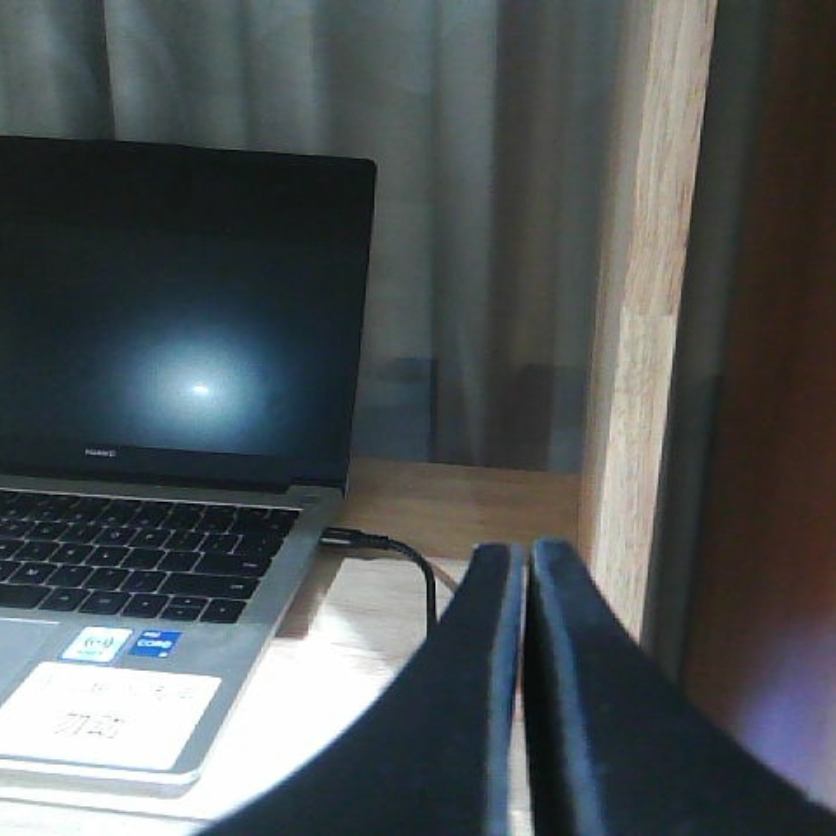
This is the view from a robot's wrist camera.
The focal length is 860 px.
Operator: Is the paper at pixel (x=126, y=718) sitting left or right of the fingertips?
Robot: Left.
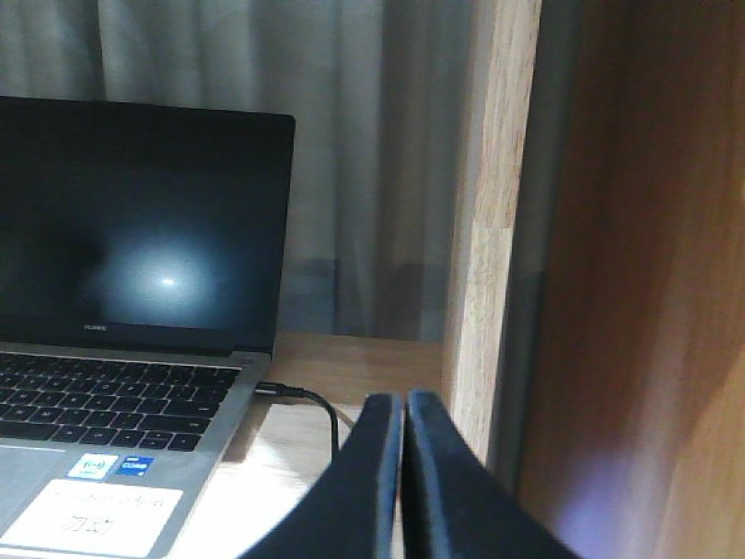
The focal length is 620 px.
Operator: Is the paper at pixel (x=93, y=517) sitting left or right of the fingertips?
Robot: Left.
